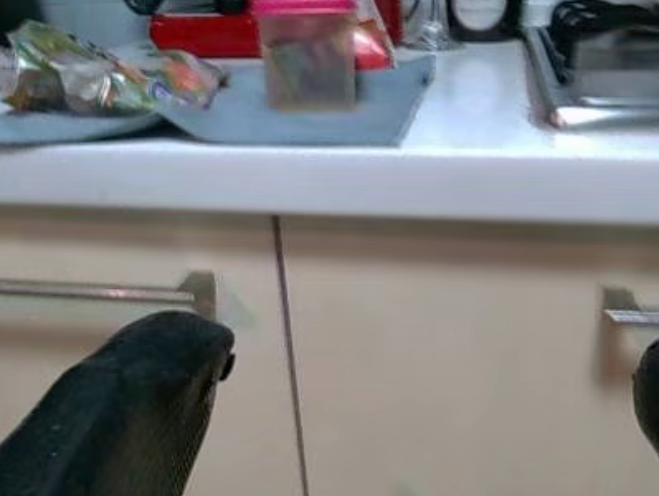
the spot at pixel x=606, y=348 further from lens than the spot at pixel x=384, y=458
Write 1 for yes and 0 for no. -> 0
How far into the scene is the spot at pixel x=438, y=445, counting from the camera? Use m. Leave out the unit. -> 0.428
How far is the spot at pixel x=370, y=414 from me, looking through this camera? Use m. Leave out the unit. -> 0.431
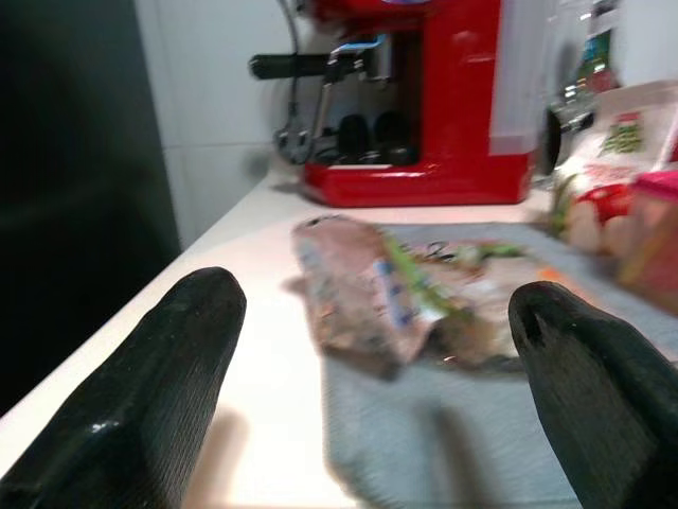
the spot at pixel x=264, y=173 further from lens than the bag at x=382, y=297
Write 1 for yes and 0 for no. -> 1
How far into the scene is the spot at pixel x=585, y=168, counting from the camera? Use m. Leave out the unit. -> 0.318
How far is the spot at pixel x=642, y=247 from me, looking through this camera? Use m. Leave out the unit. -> 0.237
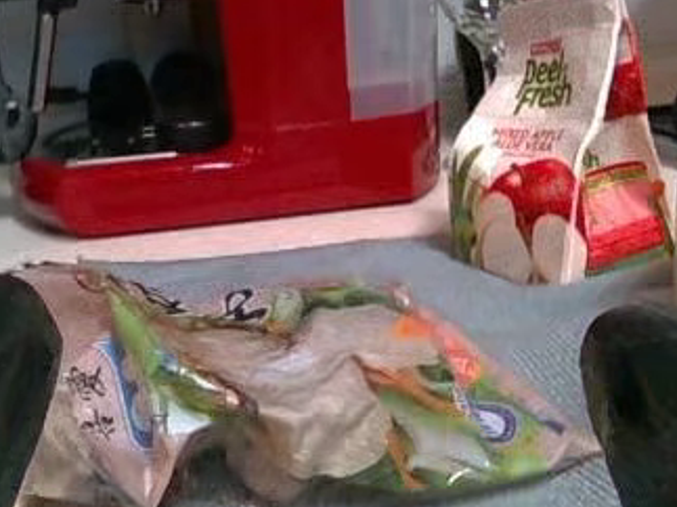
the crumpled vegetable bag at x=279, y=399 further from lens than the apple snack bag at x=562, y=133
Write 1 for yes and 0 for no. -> 0
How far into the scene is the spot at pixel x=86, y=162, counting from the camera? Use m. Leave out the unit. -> 0.481
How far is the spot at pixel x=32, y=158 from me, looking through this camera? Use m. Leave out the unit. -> 0.505
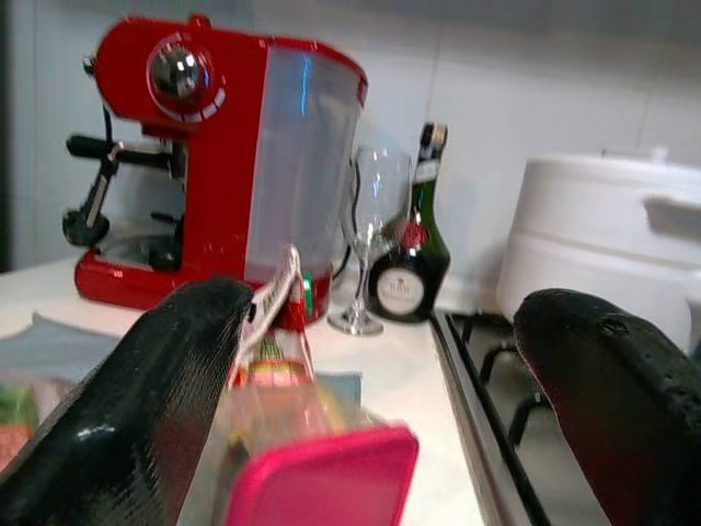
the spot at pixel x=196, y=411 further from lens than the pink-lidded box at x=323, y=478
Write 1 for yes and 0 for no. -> 0
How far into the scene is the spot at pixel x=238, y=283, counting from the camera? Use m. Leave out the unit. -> 0.096
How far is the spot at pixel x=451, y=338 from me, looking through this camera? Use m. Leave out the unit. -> 0.483
